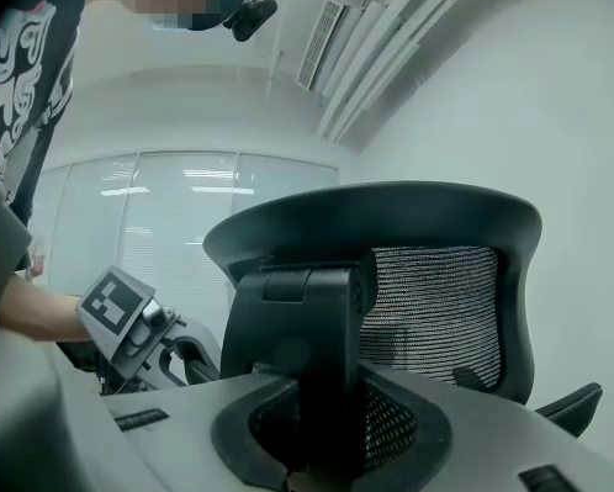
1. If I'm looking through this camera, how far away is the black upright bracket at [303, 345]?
Around 3.1 inches.
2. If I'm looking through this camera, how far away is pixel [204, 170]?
Around 66.6 inches.
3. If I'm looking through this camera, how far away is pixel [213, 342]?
Around 8.7 inches.
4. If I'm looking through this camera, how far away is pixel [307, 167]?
Around 77.3 inches.
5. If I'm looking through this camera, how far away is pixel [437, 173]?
Around 40.3 inches.
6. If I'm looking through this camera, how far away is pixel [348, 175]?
Around 81.3 inches.
